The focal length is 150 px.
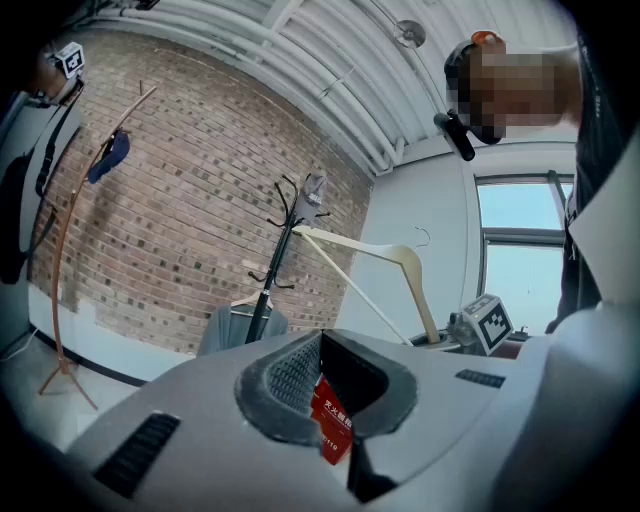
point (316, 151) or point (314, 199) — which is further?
point (316, 151)

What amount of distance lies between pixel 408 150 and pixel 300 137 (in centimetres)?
126.8

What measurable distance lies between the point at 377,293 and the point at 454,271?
2.293 ft

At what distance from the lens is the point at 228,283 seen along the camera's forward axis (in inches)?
35.38

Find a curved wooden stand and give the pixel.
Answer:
(65, 226)

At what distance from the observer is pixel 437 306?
0.99m

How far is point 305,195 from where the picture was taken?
0.72 metres

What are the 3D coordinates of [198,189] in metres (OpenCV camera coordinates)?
(-0.754, -0.409, 0.739)

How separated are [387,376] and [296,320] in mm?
1312

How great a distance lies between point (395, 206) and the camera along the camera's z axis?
151.1 centimetres

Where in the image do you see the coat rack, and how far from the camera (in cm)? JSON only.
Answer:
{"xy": [274, 269], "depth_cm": 79.3}

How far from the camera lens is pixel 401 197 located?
4.896 feet

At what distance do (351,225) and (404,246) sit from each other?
4.351ft

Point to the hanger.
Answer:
(408, 258)

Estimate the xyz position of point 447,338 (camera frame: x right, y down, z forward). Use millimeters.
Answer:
(229, 150, 204)

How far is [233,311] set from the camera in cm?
73.9

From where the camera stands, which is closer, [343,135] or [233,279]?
[233,279]

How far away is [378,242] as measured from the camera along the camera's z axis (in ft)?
5.01

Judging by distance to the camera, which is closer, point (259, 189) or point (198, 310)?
point (198, 310)

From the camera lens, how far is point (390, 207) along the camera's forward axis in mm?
1553
